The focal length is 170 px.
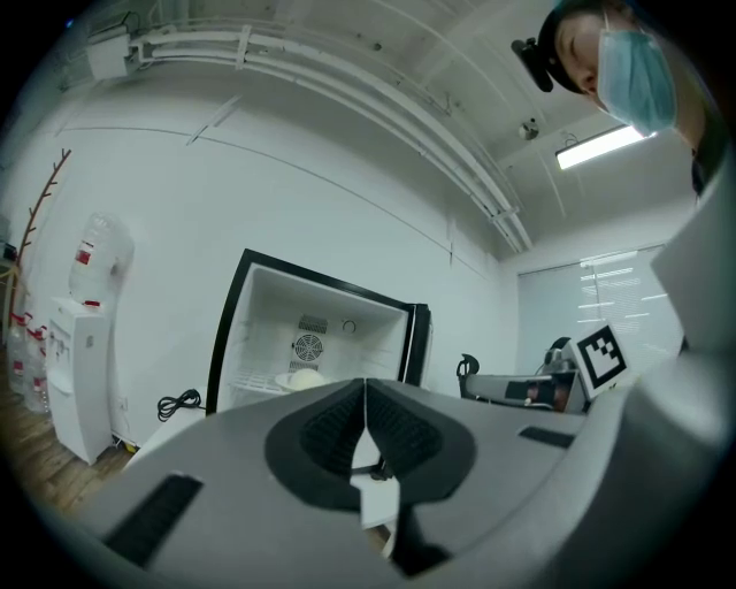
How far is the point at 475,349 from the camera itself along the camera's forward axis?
66.13 inches

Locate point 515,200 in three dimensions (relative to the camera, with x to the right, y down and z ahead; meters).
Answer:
(2.103, -1.323, 1.827)

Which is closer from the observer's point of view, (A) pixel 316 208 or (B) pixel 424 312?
(B) pixel 424 312

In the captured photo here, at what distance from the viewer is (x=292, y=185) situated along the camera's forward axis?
991 mm

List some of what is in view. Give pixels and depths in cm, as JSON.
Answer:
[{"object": "pale plate", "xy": [303, 379], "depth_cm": 36.5}]

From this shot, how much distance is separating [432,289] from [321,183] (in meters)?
1.228

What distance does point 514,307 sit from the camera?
2001 millimetres

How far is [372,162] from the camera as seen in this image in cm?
137.3

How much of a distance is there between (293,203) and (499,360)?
289.1 centimetres

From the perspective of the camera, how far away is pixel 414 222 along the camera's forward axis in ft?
4.889

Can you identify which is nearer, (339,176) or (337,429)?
(337,429)

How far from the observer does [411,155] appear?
1.692 m

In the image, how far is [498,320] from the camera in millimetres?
2079

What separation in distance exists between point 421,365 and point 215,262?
1027mm

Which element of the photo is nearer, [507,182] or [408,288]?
[408,288]

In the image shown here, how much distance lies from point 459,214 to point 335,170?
1649mm

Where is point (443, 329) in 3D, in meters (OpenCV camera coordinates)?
(0.679, 0.315, 1.450)

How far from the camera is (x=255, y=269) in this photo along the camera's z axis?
0.945 feet
